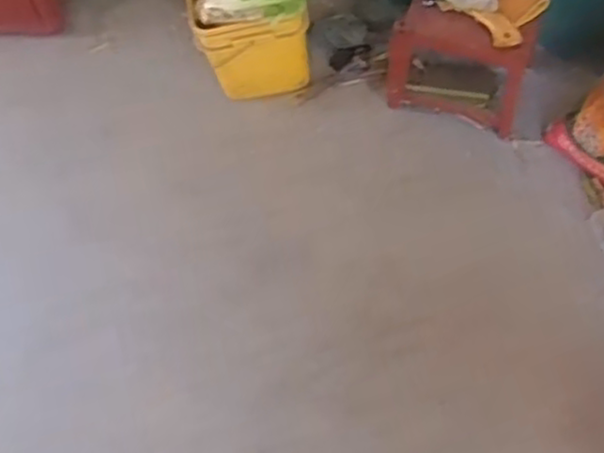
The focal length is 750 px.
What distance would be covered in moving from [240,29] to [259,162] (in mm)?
307

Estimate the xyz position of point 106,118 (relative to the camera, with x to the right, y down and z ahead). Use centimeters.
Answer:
(-44.4, -25.2, 179.6)

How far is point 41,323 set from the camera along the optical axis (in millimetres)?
1569

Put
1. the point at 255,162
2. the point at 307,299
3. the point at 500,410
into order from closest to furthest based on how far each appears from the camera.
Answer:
the point at 500,410
the point at 307,299
the point at 255,162

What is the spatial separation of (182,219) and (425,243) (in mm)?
516

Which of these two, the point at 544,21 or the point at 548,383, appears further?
the point at 544,21

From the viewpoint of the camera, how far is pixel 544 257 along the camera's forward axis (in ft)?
5.030

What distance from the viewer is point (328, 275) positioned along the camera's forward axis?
159.8cm

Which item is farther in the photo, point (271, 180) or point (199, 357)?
point (271, 180)

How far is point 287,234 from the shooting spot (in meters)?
1.632

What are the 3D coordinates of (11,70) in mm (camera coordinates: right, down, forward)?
(-686, -377, 1883)

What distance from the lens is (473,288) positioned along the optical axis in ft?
5.024

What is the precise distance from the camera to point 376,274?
5.230 ft

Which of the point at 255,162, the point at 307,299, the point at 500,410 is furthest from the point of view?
the point at 255,162

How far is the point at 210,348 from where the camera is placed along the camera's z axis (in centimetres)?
153.1

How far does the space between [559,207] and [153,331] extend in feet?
2.897

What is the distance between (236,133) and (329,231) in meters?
0.362

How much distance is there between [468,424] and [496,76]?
852 mm

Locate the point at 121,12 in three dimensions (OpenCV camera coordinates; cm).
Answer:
(-47.3, -57.2, 204.2)

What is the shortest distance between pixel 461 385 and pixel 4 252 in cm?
96.1

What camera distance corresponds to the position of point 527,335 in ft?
4.826

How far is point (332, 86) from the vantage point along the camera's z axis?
1881 mm

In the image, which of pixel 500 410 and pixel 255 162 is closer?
pixel 500 410
